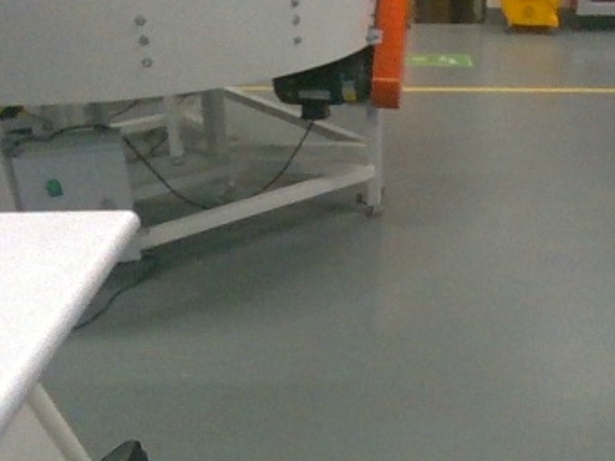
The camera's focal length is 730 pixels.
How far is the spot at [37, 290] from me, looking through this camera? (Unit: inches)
Looks like 26.0 in.

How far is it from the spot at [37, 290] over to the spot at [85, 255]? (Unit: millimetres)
I get 65 mm.

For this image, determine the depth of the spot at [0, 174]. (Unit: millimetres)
1774 mm from the camera.

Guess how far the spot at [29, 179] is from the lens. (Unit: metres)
It's roughly 1.804 m from the lens.

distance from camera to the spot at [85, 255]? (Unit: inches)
About 28.1 in.

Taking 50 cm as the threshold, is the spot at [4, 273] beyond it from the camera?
yep

